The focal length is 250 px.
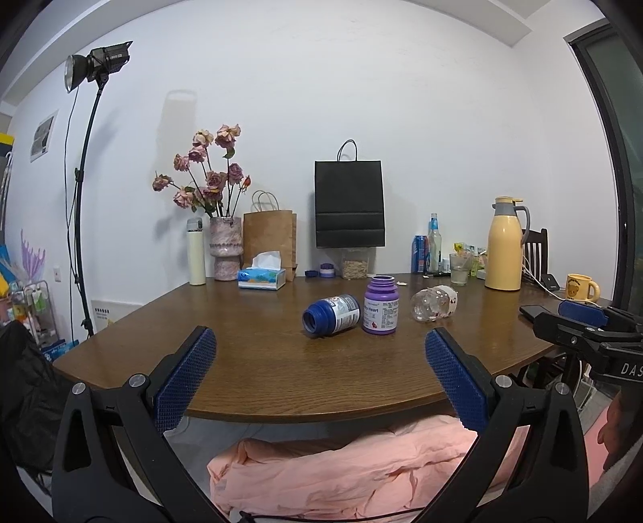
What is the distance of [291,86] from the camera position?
2.967 ft

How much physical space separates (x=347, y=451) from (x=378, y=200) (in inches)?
30.99

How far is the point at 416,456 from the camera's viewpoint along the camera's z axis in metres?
0.20

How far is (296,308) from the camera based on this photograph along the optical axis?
0.57 m

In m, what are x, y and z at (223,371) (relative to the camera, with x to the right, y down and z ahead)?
(-0.127, 0.153, 0.285)

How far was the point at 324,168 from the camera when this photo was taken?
85.6 centimetres

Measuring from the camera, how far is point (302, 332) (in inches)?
17.04

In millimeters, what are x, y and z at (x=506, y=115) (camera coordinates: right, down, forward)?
(1144, -862, 1004)

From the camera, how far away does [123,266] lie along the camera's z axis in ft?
2.99

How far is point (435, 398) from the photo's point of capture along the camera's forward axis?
0.23m

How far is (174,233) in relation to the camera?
0.93 m

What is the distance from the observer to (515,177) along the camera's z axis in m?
1.04

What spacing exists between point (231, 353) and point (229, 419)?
0.14 m

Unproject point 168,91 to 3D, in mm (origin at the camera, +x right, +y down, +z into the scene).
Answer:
(-738, -804, 842)

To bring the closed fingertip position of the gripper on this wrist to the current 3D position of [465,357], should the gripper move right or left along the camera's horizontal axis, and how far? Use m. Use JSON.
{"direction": "right", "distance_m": 0.057}

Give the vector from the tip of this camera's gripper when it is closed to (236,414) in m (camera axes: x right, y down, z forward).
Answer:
(-0.084, 0.128, 0.076)

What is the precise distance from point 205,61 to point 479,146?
57.33 inches

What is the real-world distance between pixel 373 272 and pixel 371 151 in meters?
0.51

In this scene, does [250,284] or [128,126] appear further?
[128,126]

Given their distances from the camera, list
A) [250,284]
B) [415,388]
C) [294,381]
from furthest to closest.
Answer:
[250,284], [294,381], [415,388]

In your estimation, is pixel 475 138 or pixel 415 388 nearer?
pixel 415 388

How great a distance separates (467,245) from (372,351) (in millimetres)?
954

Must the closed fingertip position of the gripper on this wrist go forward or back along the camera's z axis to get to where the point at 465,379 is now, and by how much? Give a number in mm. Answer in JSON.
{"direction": "back", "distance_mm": 62}

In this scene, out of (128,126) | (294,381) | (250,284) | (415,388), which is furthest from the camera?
(128,126)

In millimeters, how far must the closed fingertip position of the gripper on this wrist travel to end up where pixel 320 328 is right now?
278

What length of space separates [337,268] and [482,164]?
934 millimetres
